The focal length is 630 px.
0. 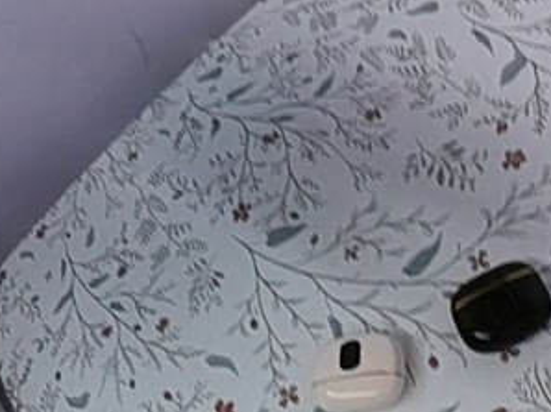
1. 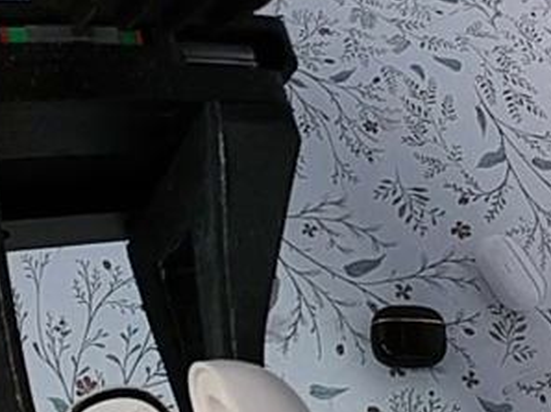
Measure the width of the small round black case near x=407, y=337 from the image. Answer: About 5.4 centimetres.
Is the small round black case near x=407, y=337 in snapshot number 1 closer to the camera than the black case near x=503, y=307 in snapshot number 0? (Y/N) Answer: N.
